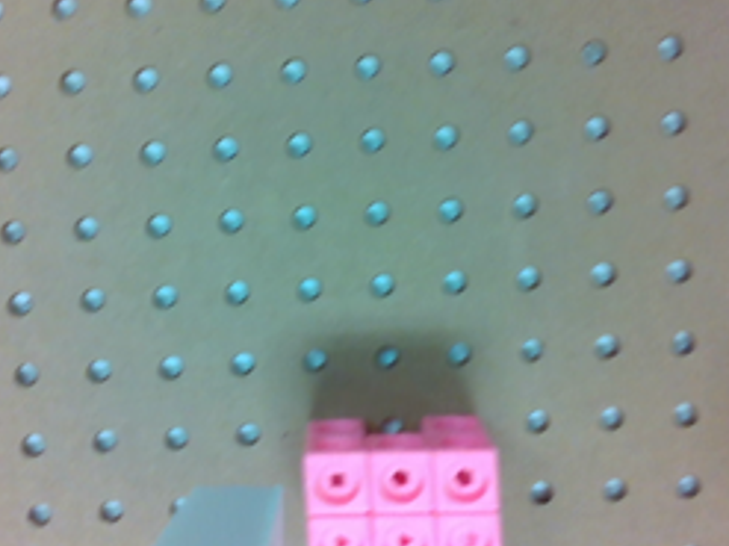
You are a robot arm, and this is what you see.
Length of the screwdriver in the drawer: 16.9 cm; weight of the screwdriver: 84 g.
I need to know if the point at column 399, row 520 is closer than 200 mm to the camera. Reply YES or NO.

NO

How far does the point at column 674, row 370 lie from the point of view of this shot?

319 mm

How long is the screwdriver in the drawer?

The screwdriver in the drawer is 16.9 cm long.

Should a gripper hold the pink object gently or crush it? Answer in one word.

Gently

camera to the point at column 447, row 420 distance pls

313 mm

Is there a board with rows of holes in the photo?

Yes, a board with rows of holes fills the background.

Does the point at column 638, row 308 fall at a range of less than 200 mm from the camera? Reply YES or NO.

NO

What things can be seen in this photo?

The photo shows a brownish board full of holes, a pink blocky object with round knobs, and a plain pale grey-blue piece at the bottom edge.

